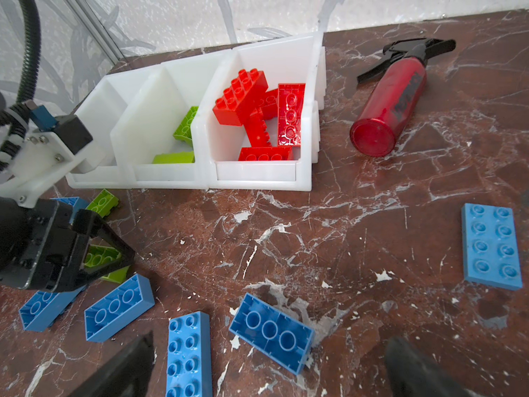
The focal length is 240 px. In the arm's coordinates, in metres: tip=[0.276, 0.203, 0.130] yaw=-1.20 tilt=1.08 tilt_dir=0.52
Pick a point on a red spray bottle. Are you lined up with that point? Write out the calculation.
Red spray bottle: pixel (389, 105)
Spot straight below the gripper: (301, 363)
Offset right in the picture ≈ 0.114 m
Offset up in the picture ≈ 0.204 m
Picture right, in the arm's axes = (cos(yaw), sin(yaw)) = (cos(-1.20), sin(-1.20)) = (0.362, -0.932)
Picture up, in the arm's axes = (-sin(yaw), cos(yaw)) = (0.932, 0.362)
Move = offset right · picture right + offset up · picture up = 0.114 · (0.362, -0.932) + 0.204 · (0.932, 0.362) = (0.231, -0.032) m
Goal = tip + move = (0.276, 0.203) + (0.231, -0.032) = (0.507, 0.171) m
Length of the move = √(0.231² + (-0.032)²) = 0.233 m
Lined up (within 0.02 m)? 0.233 ≥ 0.02, so no
